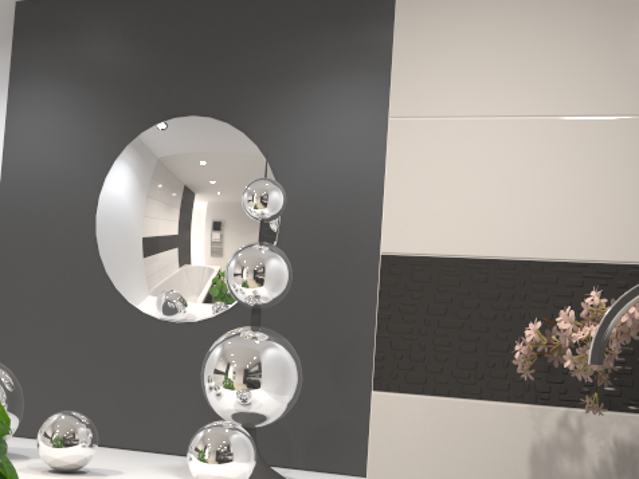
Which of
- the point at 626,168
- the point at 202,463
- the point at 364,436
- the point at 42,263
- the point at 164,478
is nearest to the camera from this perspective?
the point at 626,168

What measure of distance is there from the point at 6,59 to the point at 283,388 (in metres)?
1.61

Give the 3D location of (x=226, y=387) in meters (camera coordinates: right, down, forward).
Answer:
(-0.23, 0.37, 2.96)

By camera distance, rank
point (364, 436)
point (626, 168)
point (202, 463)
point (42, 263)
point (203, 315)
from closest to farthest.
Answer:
1. point (626, 168)
2. point (202, 463)
3. point (364, 436)
4. point (203, 315)
5. point (42, 263)

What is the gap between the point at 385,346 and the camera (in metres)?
2.40

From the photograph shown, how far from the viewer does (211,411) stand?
11.3 ft

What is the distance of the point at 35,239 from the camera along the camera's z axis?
147 inches

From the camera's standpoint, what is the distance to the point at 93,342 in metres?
3.61

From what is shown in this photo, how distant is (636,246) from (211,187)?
5.03ft

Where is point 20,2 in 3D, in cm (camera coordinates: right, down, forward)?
(-97, -77, 384)

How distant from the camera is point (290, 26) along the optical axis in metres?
3.47

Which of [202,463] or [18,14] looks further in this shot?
[18,14]

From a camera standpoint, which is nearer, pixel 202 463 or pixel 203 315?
pixel 202 463

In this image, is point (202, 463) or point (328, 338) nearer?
point (202, 463)

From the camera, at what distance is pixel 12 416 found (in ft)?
10.3

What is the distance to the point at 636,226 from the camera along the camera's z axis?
224cm

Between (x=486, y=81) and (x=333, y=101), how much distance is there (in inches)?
41.7

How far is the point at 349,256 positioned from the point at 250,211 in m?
0.39

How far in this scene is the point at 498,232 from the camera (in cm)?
234

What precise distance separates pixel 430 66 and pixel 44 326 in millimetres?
1769

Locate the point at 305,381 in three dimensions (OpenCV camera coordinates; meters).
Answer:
(-0.04, 0.40, 3.34)

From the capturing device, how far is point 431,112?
2417mm

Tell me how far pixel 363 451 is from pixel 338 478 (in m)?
0.11
